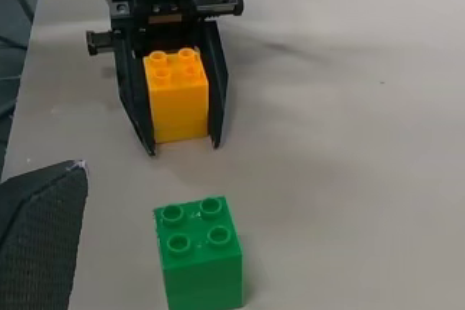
Length of the orange-yellow cube near x=177, y=84? No need to be exact. Answer in a sentence. Measured end to end, the orange-yellow cube near x=177, y=84 is approximately 46mm.
Teleop here, how wide is the orange-yellow cube near x=177, y=84 so I can set the jaws? No need to be exact. Answer in a sentence. The orange-yellow cube near x=177, y=84 is approximately 29mm in width.
Identify whichever of the orange-yellow cube near x=177, y=84 and the green cube near x=197, y=235 lies farther from the camera. Answer in a sentence. Checking the orange-yellow cube near x=177, y=84 against the green cube near x=197, y=235, the farther from the camera turns out to be the orange-yellow cube.
